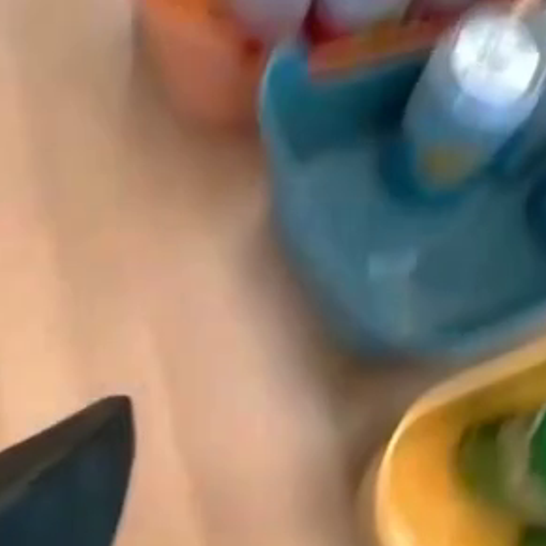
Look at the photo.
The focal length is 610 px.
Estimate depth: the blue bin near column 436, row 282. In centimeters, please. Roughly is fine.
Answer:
42cm, roughly.
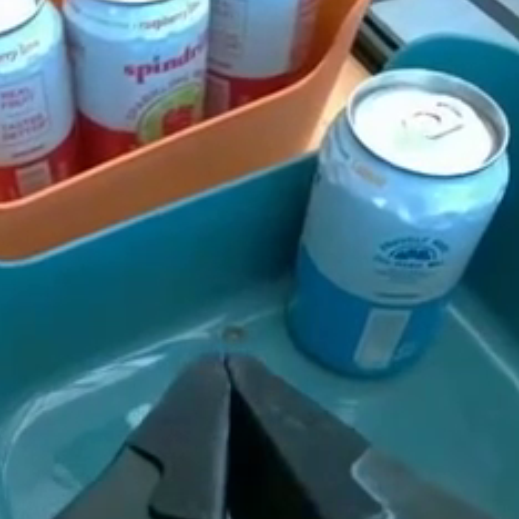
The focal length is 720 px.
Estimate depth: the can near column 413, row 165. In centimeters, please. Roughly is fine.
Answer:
24cm, roughly.
